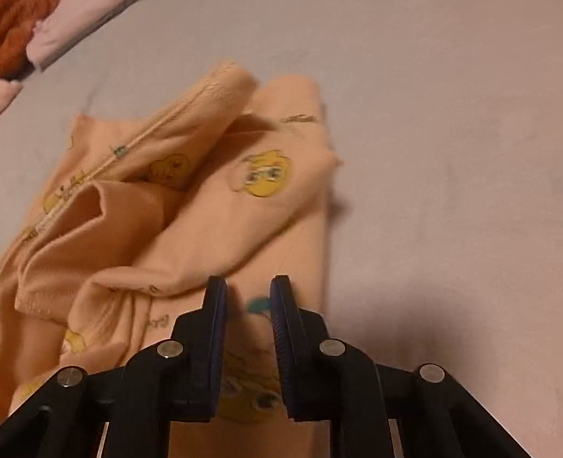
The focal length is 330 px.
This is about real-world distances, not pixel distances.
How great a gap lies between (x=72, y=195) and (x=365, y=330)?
0.14 meters

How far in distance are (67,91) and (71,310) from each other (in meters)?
0.38

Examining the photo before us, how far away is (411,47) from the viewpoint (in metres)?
0.25

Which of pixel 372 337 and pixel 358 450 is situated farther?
pixel 372 337

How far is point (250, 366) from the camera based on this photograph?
110 millimetres

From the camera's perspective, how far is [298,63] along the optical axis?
26.3cm

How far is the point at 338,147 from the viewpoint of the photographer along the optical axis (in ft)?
0.68

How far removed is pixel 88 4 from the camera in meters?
0.42

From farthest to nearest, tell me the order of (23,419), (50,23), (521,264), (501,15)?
(50,23), (501,15), (521,264), (23,419)

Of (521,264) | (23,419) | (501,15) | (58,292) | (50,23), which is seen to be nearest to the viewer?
(23,419)

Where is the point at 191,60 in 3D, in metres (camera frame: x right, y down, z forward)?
(-0.091, -0.175, 0.307)

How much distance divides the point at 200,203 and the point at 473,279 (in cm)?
13.9

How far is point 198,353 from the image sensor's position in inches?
3.08

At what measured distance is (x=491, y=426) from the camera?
0.177 feet

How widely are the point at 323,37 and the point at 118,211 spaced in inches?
10.22

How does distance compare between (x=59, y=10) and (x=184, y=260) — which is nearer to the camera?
(x=184, y=260)

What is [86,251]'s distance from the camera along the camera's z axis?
0.12 m

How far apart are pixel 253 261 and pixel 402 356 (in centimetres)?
8.3

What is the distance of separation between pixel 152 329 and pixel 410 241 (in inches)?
5.20

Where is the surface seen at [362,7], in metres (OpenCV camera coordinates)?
(0.097, -0.242, 0.303)

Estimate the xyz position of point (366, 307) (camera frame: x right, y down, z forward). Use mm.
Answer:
(42, 39, 156)

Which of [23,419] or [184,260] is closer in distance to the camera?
[23,419]

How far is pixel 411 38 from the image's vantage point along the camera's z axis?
0.840 ft
